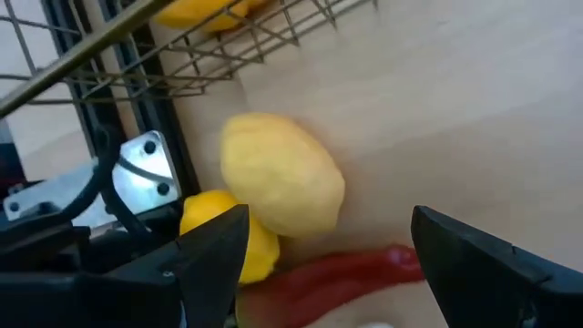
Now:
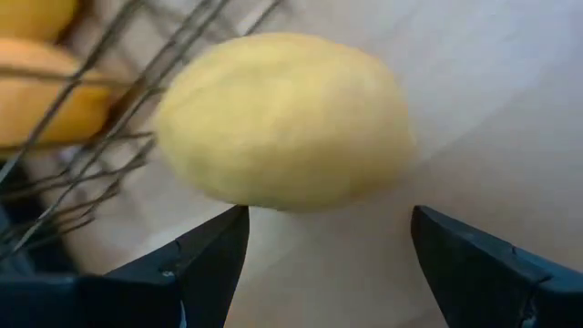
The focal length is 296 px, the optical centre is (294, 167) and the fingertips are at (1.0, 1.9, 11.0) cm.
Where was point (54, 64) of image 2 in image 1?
out of view
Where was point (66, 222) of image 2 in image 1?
[183, 88]
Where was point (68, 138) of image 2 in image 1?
[214, 28]
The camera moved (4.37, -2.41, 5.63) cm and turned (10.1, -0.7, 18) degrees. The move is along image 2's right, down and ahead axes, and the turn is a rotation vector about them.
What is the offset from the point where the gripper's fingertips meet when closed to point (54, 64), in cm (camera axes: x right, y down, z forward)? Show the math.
In image 1: out of view, so can't triangulate
Estimated depth ≈ 13.4 cm
Right of the camera = (x - centre x) * depth / focal length = (54 - 294) * 13.4 / 296 = -10.9 cm
Down from the camera = (y - centre y) * depth / focal length = (64 - 167) * 13.4 / 296 = -4.7 cm
Offset = (right, down, depth) - fingertips = (-10.9, -4.7, 13.4) - (1.0, 1.9, 11.0) = (-11.9, -6.6, 2.4) cm
Would closing now pinch that exact spot? no
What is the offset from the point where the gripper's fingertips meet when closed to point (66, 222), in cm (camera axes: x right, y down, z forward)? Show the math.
In image 1: (183, 88)
Lens distortion: small
Corrected for the turn = (183, 88) rotated by (-10.1, 0.7, -18) degrees = (179, 178)
Shift in x = 179 - 66 = 113 px
Pixels from centre = 179 - 294 = -115 px
Depth = (focal length * move right - pixels from centre * move ahead) / shift = (296 * 4.37 - (-115) * 5.63) / 113 = (1293.52 - (-647.45)) / 113 = 1940.97 / 113 = 17.2 cm
Right of the camera ≈ -13.4 cm
Down from the camera ≈ 3.3 cm
Offset = (right, down, depth) - fingertips = (-13.4, 3.3, 17.2) - (1.0, 1.9, 11.0) = (-14.4, 1.4, 6.2) cm
Would closing now pinch that exact spot? no
